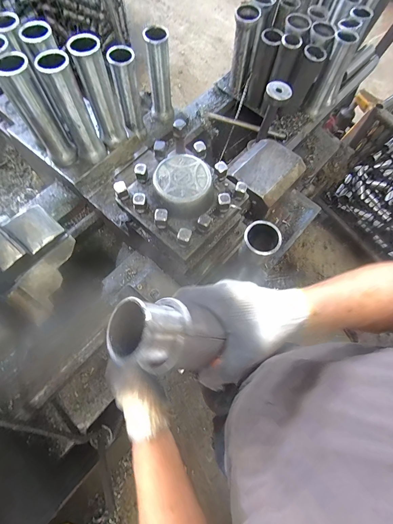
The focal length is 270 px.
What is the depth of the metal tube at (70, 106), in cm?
50.0
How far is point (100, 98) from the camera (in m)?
0.49
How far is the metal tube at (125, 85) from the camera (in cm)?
59.4
